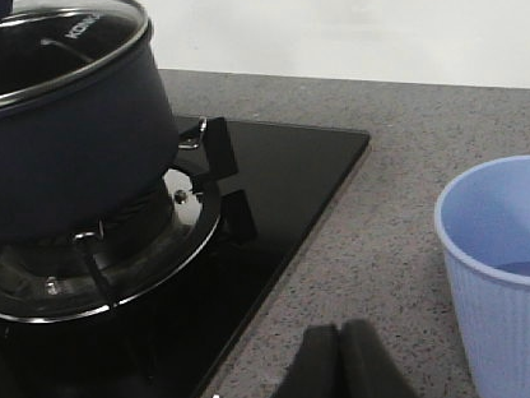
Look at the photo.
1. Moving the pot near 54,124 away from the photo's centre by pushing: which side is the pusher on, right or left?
right
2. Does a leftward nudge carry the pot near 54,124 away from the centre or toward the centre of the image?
away from the centre
